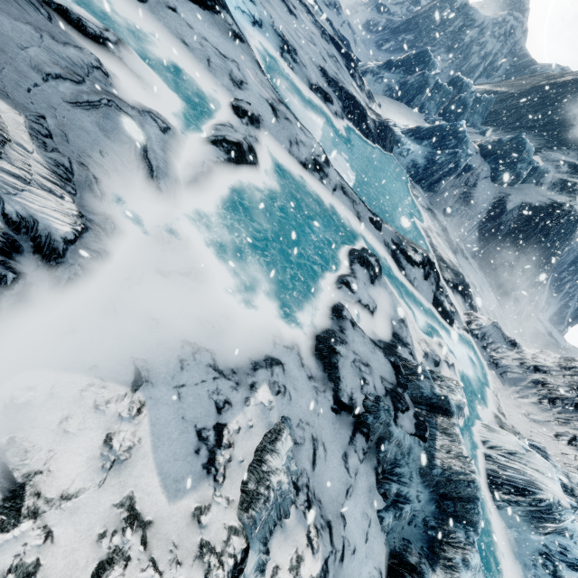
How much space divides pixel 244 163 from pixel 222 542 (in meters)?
6.39

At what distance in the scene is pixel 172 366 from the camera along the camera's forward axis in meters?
3.29

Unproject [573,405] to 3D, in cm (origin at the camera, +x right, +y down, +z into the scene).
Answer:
(1356, 554, 1380)

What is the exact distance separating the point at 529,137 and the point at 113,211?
2148 inches

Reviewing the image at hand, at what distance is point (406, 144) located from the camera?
1088 inches

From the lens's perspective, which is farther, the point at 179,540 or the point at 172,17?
the point at 172,17

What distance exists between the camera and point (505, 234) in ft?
103

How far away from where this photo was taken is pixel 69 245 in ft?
9.87

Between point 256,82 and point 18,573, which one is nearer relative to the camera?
point 18,573

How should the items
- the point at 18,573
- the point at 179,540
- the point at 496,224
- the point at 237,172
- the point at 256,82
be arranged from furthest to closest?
the point at 496,224
the point at 256,82
the point at 237,172
the point at 179,540
the point at 18,573

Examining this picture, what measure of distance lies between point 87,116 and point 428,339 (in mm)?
10677

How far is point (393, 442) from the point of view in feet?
16.1

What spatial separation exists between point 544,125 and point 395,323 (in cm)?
5201

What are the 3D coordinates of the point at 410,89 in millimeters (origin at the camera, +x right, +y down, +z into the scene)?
(15000, -24591, 35688)

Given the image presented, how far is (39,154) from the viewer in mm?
3074

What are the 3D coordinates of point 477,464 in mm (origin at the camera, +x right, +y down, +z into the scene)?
(5548, 5176, 8516)

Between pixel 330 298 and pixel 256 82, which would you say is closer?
pixel 330 298

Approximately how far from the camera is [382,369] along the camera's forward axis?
613cm

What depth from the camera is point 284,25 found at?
16.6 meters

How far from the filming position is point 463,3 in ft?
214

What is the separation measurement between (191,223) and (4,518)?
12.7ft

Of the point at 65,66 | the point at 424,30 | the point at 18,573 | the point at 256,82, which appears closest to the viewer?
the point at 18,573

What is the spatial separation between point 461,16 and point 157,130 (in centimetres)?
9407
